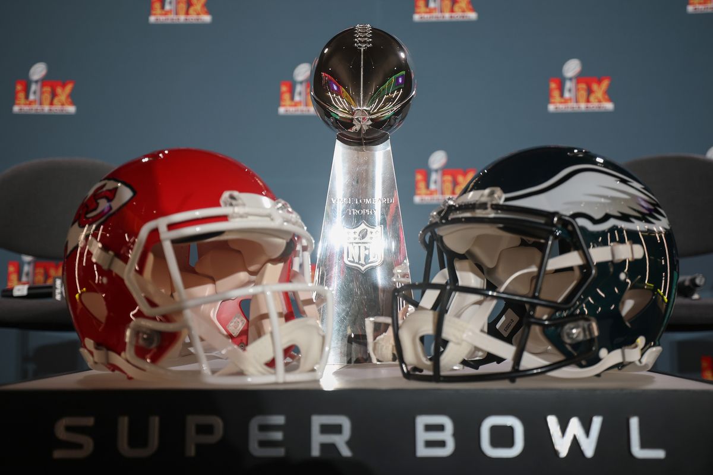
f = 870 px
Judging by depth only, is the green football helmet at 540,274 nearer to the viewer than the silver trophy at 360,182? (Y/N)
Answer: Y
hey which is further back, point 602,350 or the trophy stem at 359,245
Answer: the trophy stem at 359,245
How far is point 369,159 from me, looking through this camera (meters)?
Answer: 1.41 m
